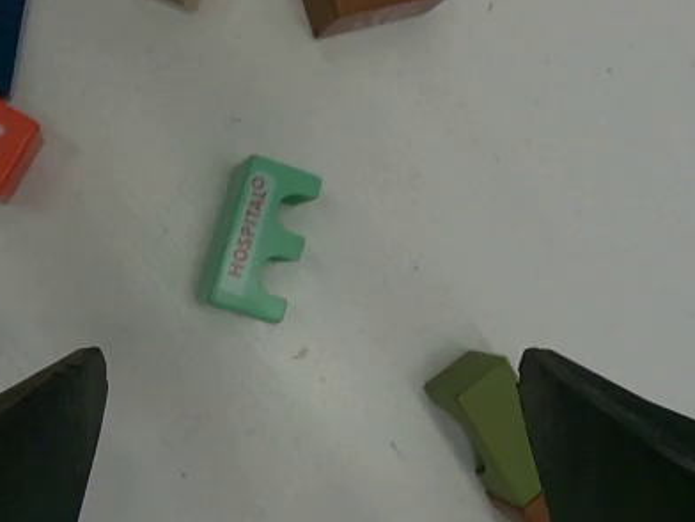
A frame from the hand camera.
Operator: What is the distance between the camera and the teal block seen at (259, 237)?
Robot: Close to 257 millimeters.
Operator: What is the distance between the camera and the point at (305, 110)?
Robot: Close to 295 millimeters.
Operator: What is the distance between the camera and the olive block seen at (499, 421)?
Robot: Close to 291 millimeters.
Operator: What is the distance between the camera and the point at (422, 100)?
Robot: Close to 314 millimeters.
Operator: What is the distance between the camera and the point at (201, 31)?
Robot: Close to 281 millimeters.
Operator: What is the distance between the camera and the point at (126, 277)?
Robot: Close to 268 millimeters.
